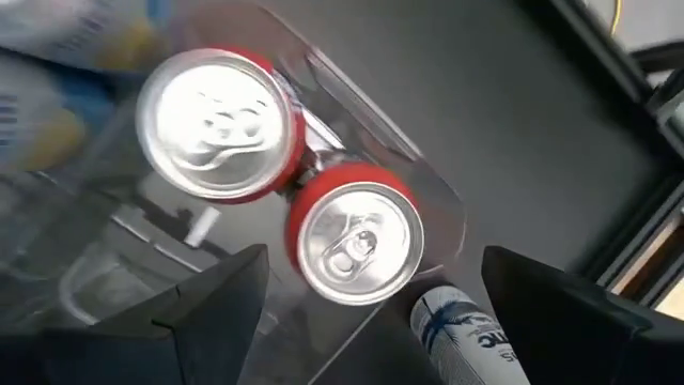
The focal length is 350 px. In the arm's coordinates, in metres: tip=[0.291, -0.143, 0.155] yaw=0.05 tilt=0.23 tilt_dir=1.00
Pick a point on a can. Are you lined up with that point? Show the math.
Can: pixel (221, 124)
Where the gripper would land: (356, 222)
Error right in the image ≈ -0.053 m
Error up in the image ≈ 0.041 m
Image right, in the arm's axes = (cos(yaw), sin(yaw)) = (cos(0.05), sin(0.05)) = (0.999, 0.050)
Image up, in the arm's axes = (-sin(yaw), cos(yaw)) = (-0.050, 0.999)
Move = error right · image right + error up · image up = -0.053 · (0.999, 0.050) + 0.041 · (-0.050, 0.999) = (-0.055, 0.038) m
New position = tip + move = (0.291, -0.143) + (-0.055, 0.038) = (0.236, -0.105) m
Distance to move = √((-0.055)² + 0.038²) = 0.067 m
Lined up (within 0.02 m)? 0.067 ≥ 0.02, so no
